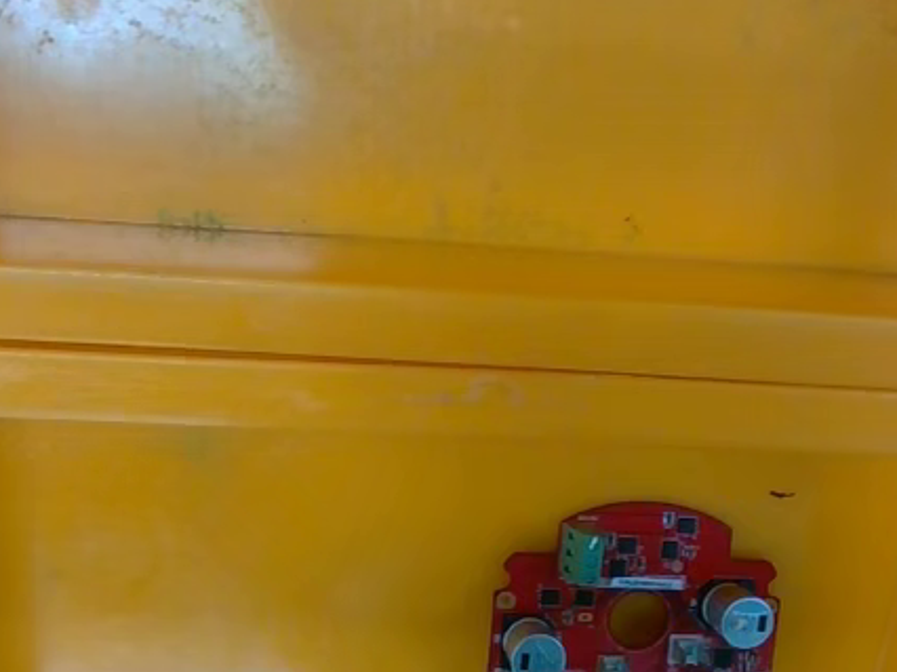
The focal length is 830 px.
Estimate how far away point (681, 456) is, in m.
0.249
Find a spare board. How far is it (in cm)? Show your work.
Pixel: (636, 637)
Endpoints: (491, 634), (772, 648)
Span in pixels = √((772 − 491)² + (648 − 634)²) = 281 px
Physical span ≈ 9.0 cm
Distance from the camera = focal length × physical span / span in pixels = 830 × 9.0 / 281 = 26.6 cm
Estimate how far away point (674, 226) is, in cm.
22.8
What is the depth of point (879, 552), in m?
0.263
